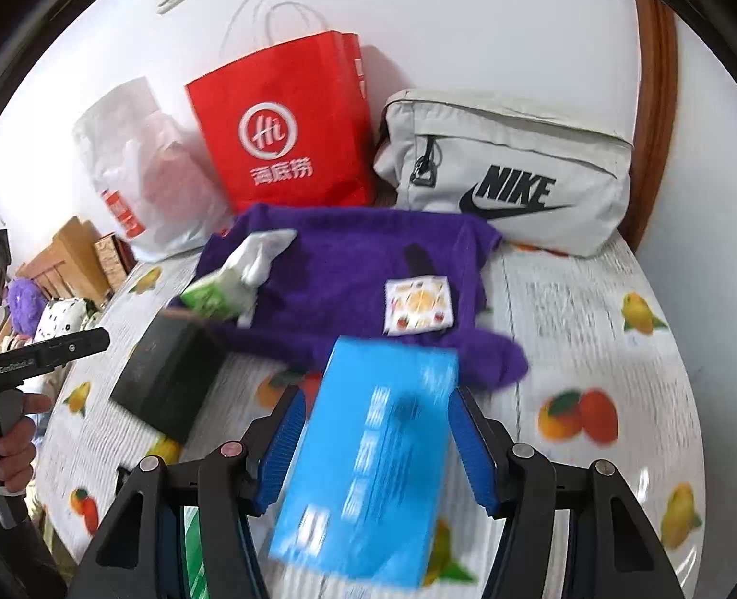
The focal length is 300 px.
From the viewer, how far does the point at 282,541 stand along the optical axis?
119mm

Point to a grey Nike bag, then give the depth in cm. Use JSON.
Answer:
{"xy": [506, 181], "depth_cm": 29.1}

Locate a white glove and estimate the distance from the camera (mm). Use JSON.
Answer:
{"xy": [261, 251], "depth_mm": 311}

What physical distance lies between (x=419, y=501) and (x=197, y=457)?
0.680 ft

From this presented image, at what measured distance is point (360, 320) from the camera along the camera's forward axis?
0.286 metres

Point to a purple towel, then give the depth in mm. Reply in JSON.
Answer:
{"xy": [343, 272], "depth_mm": 339}

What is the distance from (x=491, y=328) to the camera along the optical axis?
10.33 inches

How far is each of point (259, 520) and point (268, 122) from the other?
43.5 cm

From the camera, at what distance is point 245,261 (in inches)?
11.82

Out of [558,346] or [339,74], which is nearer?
[558,346]

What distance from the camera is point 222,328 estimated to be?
0.266 metres

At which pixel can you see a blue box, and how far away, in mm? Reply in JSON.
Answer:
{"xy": [372, 461], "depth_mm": 145}

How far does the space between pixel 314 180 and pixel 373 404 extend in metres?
0.326

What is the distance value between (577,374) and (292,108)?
43.2 cm

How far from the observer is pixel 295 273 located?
350 mm

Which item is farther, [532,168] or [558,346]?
[532,168]

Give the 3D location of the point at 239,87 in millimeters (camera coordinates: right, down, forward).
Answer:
(-171, -280, 287)

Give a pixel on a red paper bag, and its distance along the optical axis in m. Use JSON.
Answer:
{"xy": [285, 133], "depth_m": 0.336}

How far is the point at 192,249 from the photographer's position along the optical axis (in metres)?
0.459

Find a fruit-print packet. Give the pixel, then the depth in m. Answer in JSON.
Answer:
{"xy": [420, 304], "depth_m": 0.273}

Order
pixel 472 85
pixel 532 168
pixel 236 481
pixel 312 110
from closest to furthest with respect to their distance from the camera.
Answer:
pixel 236 481 → pixel 532 168 → pixel 312 110 → pixel 472 85

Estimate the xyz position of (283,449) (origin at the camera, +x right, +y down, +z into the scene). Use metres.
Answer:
(-0.026, 0.045, 0.079)

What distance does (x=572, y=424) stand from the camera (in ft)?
0.601
